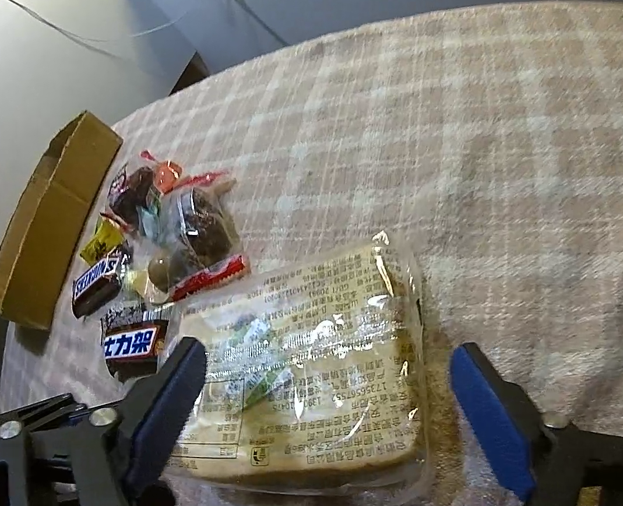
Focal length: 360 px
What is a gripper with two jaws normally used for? Grasping and holding objects.
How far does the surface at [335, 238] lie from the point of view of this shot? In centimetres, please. 19.1
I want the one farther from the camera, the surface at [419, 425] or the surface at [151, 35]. surface at [151, 35]
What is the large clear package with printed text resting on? It is resting on a plaid cloth.
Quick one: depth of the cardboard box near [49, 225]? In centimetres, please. 30.8
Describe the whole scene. A large, flat package in clear printed plastic lies on a beige and white checked cloth, between the two dark and blue jaws of a gripper. Several small wrapped snacks, including two dark packets with blue and white labels, are gathered to its left. A brown cardboard box stands at the left edge, with a pale wall behind.
